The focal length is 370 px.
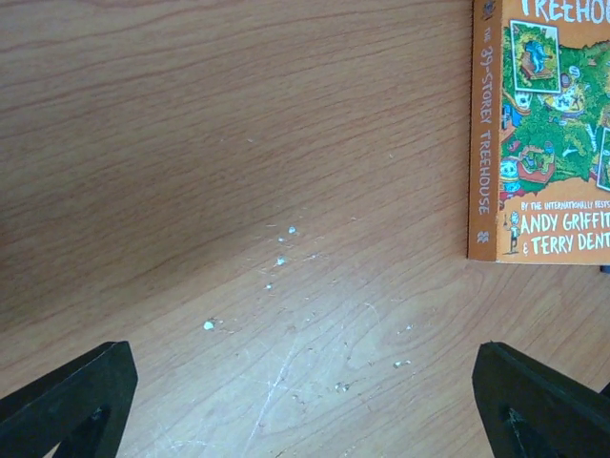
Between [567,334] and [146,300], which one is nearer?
[146,300]

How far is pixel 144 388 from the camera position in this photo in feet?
0.489

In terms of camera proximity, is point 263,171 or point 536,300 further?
point 536,300

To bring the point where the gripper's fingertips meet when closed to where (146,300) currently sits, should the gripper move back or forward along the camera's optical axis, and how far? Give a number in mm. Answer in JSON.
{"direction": "forward", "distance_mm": 55}

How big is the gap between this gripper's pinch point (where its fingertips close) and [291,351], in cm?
8.2

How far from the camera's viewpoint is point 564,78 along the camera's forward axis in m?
0.218

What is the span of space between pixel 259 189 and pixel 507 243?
0.445 ft

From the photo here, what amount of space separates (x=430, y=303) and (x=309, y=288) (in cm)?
7.5

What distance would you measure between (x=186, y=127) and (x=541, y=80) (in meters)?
0.199

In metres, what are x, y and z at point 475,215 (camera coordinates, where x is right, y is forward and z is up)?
(0.099, 0.212, 0.009)

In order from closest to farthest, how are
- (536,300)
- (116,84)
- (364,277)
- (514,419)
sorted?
(514,419), (116,84), (364,277), (536,300)

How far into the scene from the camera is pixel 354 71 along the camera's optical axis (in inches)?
7.43

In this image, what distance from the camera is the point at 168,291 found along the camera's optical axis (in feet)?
0.503

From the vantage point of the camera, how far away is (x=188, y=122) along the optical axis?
157 millimetres

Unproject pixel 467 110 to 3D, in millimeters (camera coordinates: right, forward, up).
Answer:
(98, 219, 72)

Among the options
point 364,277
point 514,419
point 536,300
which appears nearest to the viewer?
point 514,419

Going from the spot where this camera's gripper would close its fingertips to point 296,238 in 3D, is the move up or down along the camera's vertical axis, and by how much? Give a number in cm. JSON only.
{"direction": "up", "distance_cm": 3.1}

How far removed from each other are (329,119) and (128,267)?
0.113 metres

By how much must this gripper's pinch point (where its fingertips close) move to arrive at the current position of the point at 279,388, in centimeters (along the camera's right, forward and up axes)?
(-1.1, 7.7, -3.8)

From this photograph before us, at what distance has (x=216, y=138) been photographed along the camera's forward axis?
16.2cm

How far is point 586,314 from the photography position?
26.3 cm

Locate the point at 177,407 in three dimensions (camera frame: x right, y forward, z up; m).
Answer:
(-0.051, 0.154, -0.074)

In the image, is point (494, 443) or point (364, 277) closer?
point (494, 443)

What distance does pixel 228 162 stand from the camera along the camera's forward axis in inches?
6.43

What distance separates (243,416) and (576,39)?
28.0 cm

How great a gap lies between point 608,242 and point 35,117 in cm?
31.1

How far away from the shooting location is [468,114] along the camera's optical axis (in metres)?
0.220
